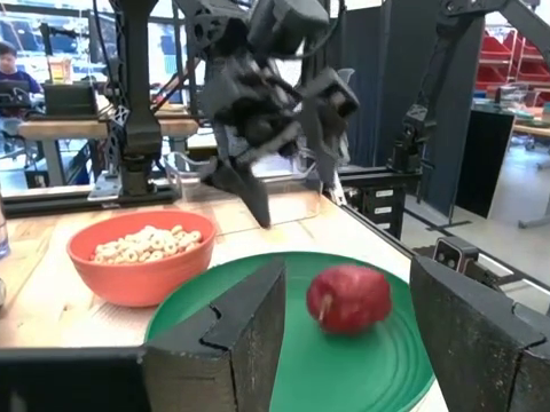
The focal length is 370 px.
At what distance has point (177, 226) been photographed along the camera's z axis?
489mm

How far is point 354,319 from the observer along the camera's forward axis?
33.4 centimetres

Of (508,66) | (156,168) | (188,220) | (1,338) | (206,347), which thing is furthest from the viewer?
(508,66)

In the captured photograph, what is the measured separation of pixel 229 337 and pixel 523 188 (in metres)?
4.124

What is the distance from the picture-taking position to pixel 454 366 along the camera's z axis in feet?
0.248

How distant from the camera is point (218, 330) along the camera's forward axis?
6.5cm

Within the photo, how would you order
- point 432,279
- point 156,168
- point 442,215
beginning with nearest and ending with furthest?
1. point 432,279
2. point 156,168
3. point 442,215

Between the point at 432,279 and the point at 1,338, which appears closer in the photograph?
the point at 432,279

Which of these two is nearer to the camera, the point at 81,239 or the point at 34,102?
the point at 81,239

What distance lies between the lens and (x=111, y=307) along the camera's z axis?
421 mm

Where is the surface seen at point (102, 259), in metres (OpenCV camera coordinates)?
(-0.183, 0.057, 0.416)

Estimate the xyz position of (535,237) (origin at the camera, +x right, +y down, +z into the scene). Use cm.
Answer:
(191.5, 23.1, 252.4)

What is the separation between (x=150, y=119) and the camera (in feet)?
2.227

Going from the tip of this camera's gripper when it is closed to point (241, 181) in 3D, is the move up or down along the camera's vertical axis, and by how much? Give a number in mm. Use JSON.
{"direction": "up", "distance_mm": 45}

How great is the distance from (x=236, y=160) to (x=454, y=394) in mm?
329

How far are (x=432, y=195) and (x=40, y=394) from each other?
3353 millimetres

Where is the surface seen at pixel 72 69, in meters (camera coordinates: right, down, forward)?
(-1.111, -0.758, 2.179)

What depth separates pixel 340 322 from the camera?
13.28 inches

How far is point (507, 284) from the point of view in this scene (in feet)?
6.478

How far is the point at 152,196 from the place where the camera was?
2.407 feet

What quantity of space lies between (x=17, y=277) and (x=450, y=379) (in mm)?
543

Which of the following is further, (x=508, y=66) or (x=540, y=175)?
(x=508, y=66)

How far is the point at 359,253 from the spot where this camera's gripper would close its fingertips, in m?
0.441

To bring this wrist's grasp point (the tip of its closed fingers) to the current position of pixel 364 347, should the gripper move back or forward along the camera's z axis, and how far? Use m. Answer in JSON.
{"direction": "forward", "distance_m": 0.225}

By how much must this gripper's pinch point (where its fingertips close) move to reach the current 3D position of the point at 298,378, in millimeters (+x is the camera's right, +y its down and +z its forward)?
(-2, 123, 197)

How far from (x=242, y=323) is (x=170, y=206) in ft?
2.261

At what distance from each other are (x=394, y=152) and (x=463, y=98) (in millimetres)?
2281
